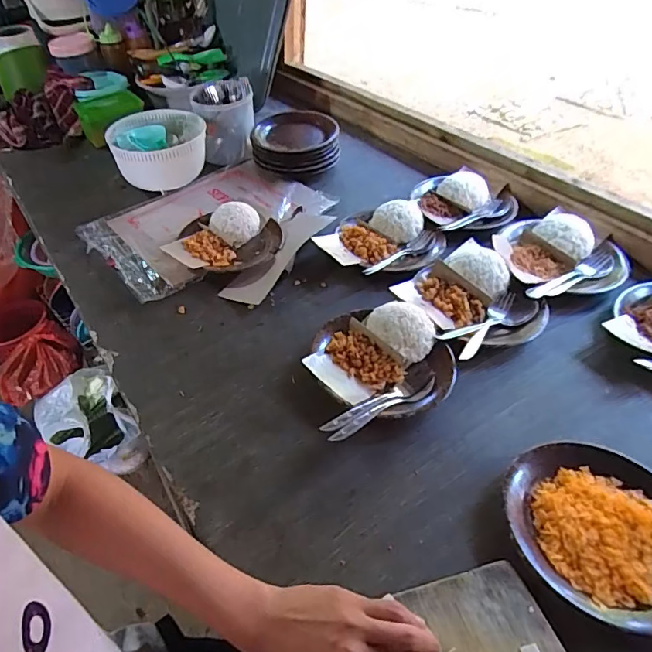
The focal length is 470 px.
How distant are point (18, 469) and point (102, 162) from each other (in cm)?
97.6

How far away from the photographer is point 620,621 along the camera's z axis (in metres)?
0.470

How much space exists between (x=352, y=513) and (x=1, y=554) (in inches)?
14.05

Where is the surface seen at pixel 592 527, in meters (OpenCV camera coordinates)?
(0.261, 0.203, 0.517)

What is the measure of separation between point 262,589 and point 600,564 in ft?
1.077

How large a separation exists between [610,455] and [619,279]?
0.319m

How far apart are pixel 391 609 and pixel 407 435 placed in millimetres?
218

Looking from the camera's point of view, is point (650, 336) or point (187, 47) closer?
point (650, 336)

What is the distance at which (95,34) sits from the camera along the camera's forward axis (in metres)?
1.220

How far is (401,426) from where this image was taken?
2.004 ft

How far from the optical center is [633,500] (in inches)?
21.62

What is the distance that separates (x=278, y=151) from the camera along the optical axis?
100.5cm

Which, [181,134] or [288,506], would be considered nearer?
[288,506]

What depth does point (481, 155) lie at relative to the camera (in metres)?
1.005

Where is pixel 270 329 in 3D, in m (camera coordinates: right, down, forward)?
(-0.093, 0.005, 0.723)

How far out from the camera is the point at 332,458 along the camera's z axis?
576 millimetres

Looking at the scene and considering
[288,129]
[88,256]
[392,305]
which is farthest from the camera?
[288,129]

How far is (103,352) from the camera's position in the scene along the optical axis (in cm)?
67.1

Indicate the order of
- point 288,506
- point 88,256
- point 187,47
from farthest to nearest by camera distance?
point 187,47, point 88,256, point 288,506

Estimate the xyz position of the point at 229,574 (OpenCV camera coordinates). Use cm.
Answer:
(-9.5, 23.5, 43.5)

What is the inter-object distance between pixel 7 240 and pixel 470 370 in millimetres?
1598

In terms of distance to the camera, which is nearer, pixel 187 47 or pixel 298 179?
pixel 298 179

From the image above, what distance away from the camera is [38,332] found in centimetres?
147.2
